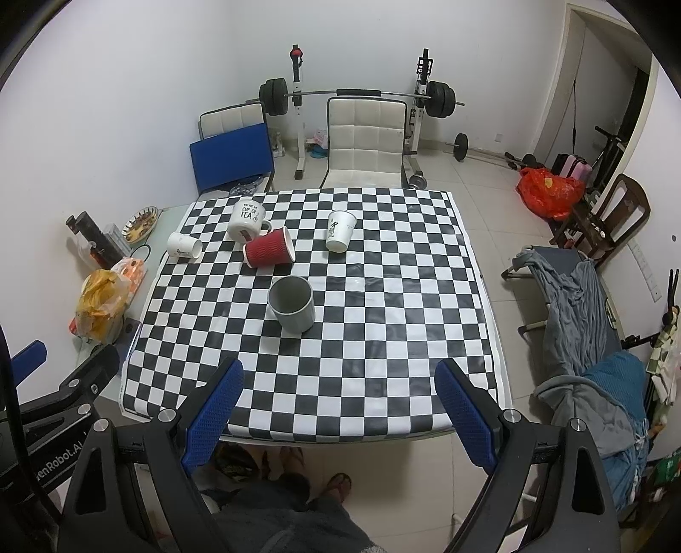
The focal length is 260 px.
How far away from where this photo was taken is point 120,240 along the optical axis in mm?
637

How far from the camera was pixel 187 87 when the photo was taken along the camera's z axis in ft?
3.042

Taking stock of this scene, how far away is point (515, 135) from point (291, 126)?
240.4 cm

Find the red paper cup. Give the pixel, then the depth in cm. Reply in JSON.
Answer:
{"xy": [269, 252], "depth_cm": 58.9}

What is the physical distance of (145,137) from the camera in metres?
0.752

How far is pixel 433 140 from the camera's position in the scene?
2260 millimetres

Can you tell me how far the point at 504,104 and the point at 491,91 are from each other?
0.221m

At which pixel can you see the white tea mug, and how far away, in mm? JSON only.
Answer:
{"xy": [247, 219], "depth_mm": 626}

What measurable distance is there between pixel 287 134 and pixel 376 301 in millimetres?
2307

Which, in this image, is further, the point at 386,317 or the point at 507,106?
the point at 507,106

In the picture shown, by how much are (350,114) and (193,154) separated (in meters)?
0.880

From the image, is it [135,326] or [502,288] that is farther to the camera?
[502,288]

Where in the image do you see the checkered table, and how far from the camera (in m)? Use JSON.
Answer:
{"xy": [383, 340], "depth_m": 0.537}

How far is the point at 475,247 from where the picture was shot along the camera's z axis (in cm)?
162.7

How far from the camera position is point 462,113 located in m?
1.946

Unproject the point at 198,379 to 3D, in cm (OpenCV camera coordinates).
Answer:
(-30.3, 19.6, 48.8)

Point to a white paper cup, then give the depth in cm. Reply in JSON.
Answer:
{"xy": [184, 246], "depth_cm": 62.6}

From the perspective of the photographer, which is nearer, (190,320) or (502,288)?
(190,320)

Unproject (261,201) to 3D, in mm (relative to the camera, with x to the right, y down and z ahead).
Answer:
(-244, -278, 781)

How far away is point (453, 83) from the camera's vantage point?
1.674 meters

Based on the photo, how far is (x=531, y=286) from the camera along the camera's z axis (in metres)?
1.452

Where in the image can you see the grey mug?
(293, 303)
